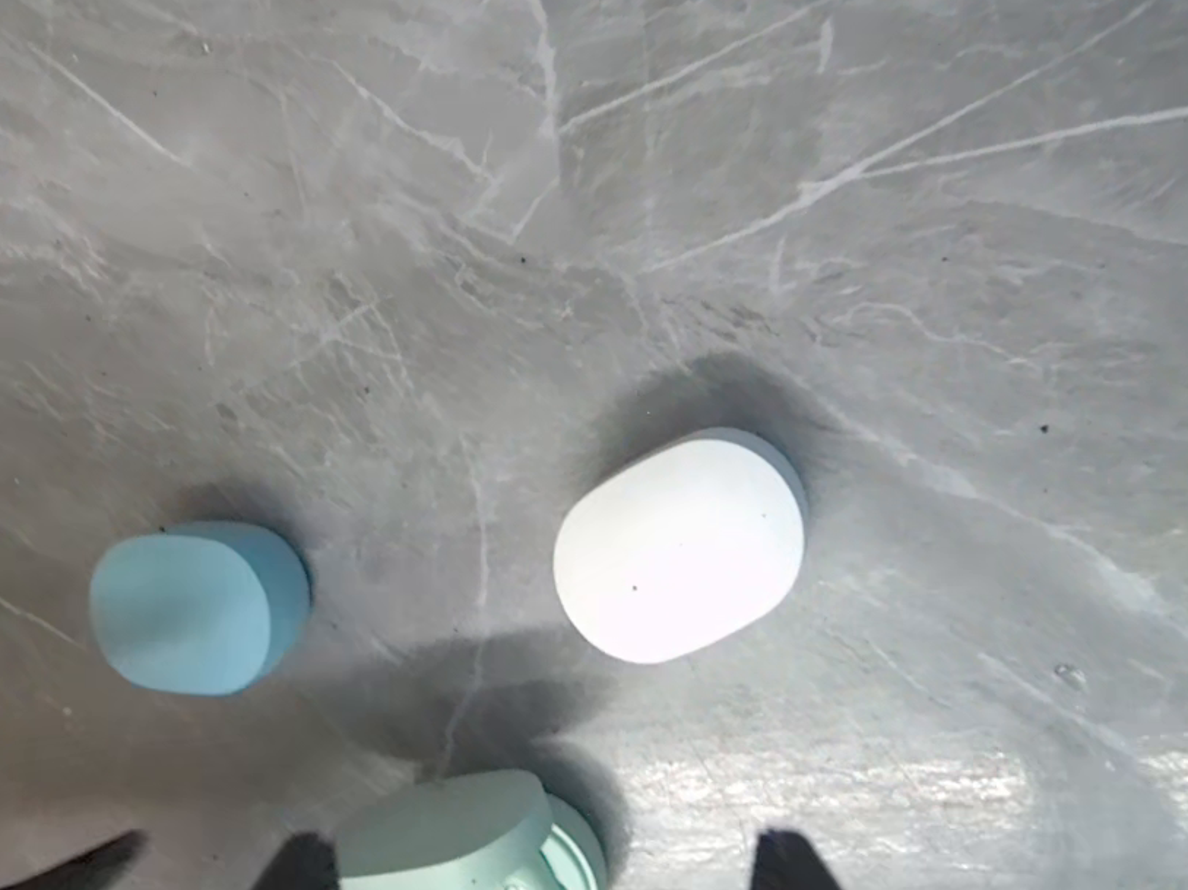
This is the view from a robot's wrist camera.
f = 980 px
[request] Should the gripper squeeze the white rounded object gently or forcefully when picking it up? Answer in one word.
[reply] Gently
[request] Estimate how far from the lens the shut white case near 675,551 is. (in metres)
[reply] 0.216 m
[request] Give an estimate of the overall length of the shut light blue case near 198,602. (in metres)
[reply] 0.062 m
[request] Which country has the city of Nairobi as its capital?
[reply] Nairobi is the capital of Kenya.
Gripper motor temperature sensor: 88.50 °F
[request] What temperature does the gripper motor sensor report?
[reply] 88.50 °F
[request] Before I do anything, I need to know how wide the shut light blue case near 198,602 is. (in metres)
[reply] 0.044 m
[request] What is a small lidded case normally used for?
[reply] Storing and protecting small items
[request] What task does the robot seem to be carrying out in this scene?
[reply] It seems to be handling small rounded cases on a marble-patterned surface.
